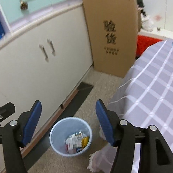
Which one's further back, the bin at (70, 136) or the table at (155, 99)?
The bin.

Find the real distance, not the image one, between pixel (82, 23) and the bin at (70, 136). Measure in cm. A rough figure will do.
95 cm.

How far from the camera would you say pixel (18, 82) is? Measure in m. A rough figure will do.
0.51 m.

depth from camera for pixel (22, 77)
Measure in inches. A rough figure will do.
21 in.

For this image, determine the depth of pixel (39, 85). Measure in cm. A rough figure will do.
66 cm.

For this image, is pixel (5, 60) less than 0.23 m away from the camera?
No.

